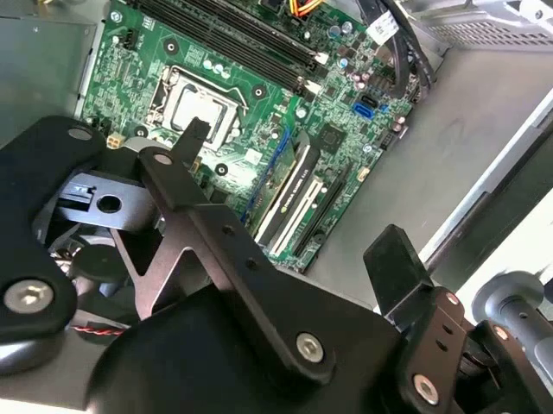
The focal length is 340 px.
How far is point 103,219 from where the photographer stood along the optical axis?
95mm

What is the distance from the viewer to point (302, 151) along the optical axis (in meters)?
0.291

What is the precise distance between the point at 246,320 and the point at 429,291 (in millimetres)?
76

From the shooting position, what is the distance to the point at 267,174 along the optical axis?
12.46 inches

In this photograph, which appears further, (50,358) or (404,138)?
(404,138)

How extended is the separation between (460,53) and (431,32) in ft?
0.091

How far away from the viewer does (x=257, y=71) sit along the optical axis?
0.273 m

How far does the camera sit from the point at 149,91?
279 millimetres

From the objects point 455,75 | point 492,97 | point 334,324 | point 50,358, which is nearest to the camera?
point 50,358

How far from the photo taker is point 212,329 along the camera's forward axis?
65 mm

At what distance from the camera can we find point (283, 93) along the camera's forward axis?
11.13 inches

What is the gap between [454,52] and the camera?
26.6 centimetres

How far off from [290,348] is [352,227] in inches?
9.97

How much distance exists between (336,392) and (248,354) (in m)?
0.018

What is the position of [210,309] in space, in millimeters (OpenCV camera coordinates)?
(-13, 21, 69)

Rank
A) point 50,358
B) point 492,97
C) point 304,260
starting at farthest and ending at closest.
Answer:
1. point 304,260
2. point 492,97
3. point 50,358

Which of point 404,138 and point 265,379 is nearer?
point 265,379

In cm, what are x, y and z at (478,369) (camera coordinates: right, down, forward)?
(5.5, 4.5, 9.2)

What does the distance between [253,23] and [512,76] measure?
0.177 m

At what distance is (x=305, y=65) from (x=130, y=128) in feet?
0.516

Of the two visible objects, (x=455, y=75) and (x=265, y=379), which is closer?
(x=265, y=379)

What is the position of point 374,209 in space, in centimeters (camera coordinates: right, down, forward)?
(8.2, 0.3, 28.1)

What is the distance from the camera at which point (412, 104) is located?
0.290 meters
